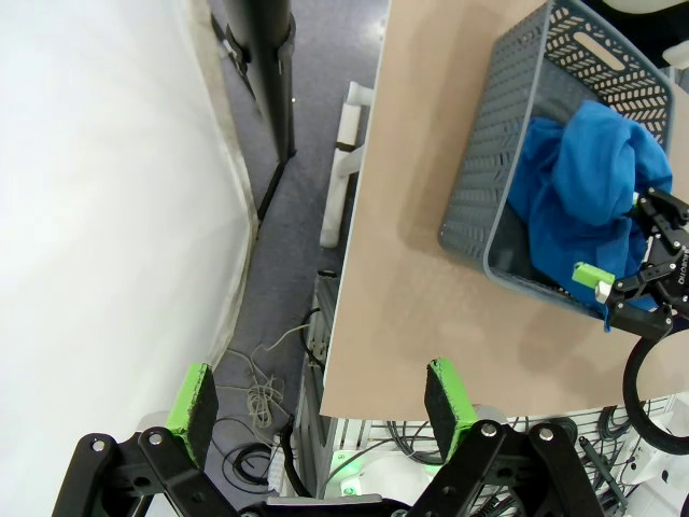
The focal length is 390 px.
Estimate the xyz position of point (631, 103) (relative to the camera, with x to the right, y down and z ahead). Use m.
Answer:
(0.378, -0.206, 0.381)

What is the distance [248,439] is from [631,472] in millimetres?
1359

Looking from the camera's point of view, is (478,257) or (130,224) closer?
(478,257)

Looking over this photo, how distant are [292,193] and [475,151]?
3.083 ft

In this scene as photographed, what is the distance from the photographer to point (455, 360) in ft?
1.547

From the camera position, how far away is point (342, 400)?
45.7 centimetres

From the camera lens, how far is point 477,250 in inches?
12.56

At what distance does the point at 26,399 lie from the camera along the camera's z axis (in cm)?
24.1

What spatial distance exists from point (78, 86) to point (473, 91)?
458mm

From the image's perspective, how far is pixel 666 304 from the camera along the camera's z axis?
254mm

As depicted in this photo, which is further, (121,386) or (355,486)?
(355,486)

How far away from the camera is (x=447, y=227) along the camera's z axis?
0.407 meters

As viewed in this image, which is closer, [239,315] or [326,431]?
[326,431]

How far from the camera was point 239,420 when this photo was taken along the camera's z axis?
4.527 ft

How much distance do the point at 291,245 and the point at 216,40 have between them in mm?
747

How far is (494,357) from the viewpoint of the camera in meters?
0.481

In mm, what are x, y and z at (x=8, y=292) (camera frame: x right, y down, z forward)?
(-264, 24, 224)

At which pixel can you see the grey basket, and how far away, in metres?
(479, 163), 0.366 metres
